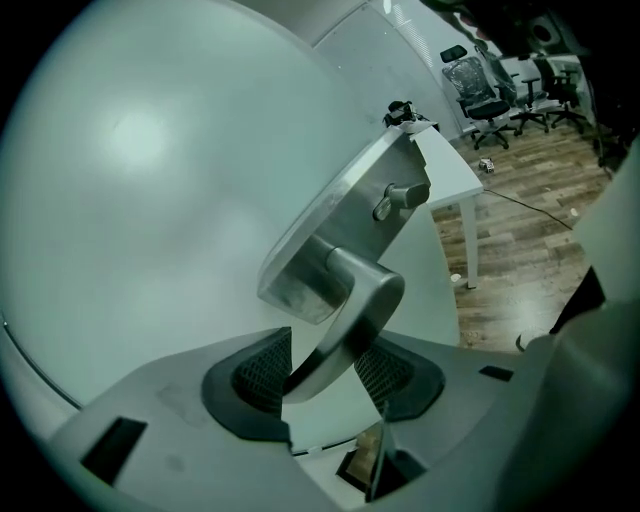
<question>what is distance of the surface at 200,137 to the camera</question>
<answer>396 mm</answer>
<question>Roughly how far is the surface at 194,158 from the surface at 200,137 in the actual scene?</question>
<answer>107 mm</answer>
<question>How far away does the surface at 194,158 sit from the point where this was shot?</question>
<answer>388 mm</answer>
